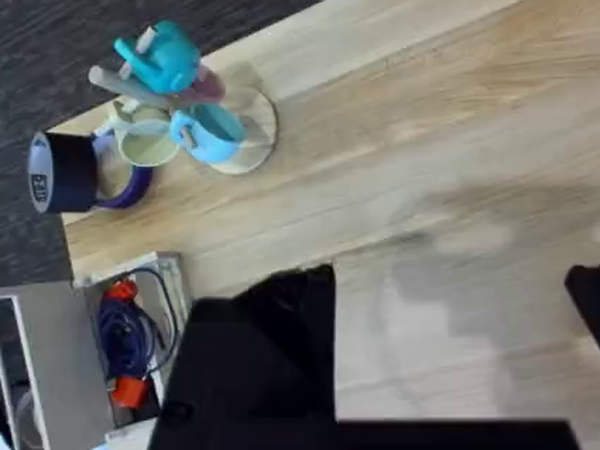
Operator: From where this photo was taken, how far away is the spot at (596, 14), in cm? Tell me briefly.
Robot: From where the picture was taken, the spot at (596, 14) is about 46.1 cm away.
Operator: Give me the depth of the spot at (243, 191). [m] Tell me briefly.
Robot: The distance between the lens and the spot at (243, 191) is 0.594 m.
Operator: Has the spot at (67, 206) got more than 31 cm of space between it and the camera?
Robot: Yes
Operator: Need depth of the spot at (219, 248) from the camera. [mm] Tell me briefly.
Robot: The depth of the spot at (219, 248) is 601 mm.
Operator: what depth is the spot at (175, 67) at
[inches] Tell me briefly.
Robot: The spot at (175, 67) appears at a camera distance of 17.1 in.
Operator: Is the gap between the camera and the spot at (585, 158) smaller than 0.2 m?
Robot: No
